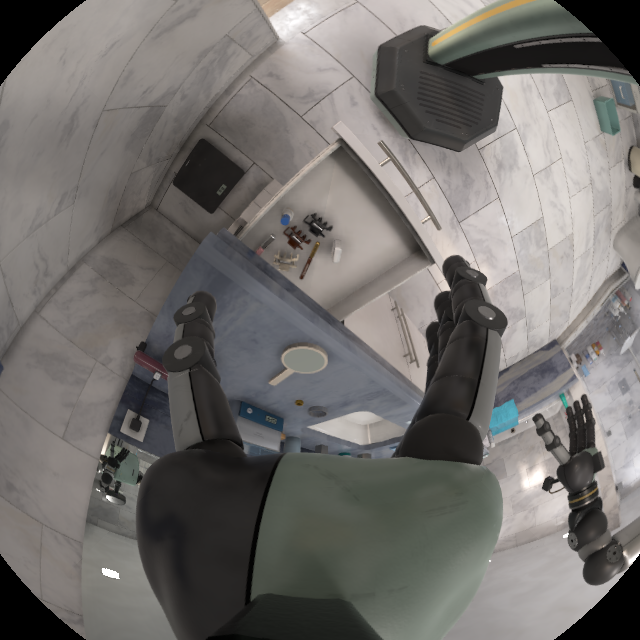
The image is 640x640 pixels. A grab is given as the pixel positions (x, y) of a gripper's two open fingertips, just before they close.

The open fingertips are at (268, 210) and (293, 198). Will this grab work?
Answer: No

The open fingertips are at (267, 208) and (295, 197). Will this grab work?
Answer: No

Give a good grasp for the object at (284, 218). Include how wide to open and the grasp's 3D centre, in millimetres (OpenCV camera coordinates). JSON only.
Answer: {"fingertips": [[277, 211], [296, 218]], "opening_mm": 44, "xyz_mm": [-70, -224, 475]}

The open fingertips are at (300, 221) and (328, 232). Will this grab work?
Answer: Yes

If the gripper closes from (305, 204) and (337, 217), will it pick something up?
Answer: No

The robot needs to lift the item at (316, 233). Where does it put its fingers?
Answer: [[298, 217], [329, 231]]

